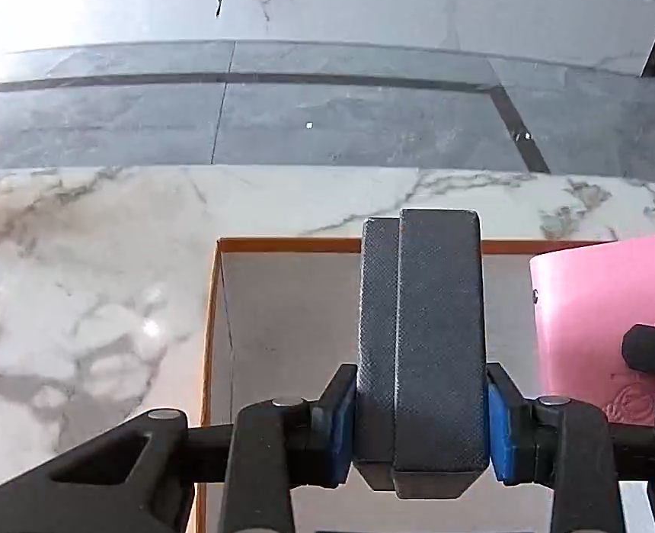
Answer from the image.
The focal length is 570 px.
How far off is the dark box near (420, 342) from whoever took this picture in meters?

About 0.14 metres from the camera.

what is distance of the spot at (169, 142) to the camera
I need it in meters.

The spot at (169, 142) sits about 1.27 metres away.

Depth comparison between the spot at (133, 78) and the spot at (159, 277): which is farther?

The spot at (133, 78).

